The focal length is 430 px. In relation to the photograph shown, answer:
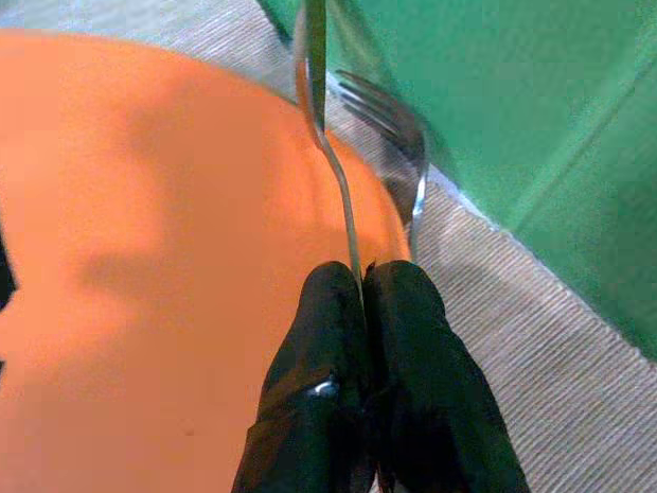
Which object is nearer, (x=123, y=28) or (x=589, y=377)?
(x=589, y=377)

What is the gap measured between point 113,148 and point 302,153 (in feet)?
0.218

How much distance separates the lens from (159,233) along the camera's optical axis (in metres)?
0.135

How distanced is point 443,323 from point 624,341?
0.258ft

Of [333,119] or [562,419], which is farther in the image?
[333,119]

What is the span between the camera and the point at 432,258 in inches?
5.29

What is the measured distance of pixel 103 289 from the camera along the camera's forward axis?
128mm

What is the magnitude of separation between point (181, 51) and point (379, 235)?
12.6 cm

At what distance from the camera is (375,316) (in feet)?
0.245

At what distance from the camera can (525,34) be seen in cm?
8.6

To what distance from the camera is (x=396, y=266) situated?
8.6cm

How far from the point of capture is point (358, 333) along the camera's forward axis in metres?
0.072

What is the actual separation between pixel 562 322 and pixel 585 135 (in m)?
0.057

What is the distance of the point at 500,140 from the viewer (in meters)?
0.111

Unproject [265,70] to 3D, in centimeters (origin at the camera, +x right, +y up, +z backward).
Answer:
(-2.6, 7.2, -17.5)

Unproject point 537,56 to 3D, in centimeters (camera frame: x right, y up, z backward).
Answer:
(4.3, 3.9, -8.7)

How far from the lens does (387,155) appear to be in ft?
0.471

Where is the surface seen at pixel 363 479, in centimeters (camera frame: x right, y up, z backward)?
(0.5, -3.6, -6.5)

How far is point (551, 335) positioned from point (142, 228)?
0.417ft

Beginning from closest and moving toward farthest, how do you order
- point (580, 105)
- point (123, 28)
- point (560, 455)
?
point (580, 105) < point (560, 455) < point (123, 28)

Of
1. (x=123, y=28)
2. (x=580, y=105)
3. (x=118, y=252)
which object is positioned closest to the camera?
(x=580, y=105)
